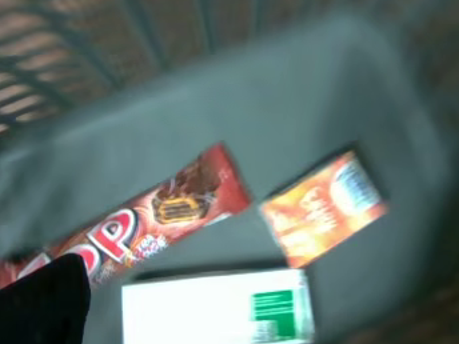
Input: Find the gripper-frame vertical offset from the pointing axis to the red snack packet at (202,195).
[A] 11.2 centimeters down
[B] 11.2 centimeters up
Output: [A] 11.2 centimeters down
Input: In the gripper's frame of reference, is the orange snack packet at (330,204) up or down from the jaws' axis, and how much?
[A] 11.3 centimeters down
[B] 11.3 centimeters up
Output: [A] 11.3 centimeters down
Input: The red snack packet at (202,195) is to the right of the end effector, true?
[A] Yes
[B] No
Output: [B] No
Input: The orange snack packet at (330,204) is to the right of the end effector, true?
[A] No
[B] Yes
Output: [B] Yes
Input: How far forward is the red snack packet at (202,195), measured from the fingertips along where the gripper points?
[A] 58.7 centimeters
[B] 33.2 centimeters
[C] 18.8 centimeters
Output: [C] 18.8 centimeters
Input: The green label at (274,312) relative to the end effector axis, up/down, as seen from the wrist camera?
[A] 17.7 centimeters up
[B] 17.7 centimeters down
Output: [B] 17.7 centimeters down
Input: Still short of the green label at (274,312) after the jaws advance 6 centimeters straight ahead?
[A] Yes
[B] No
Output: [A] Yes
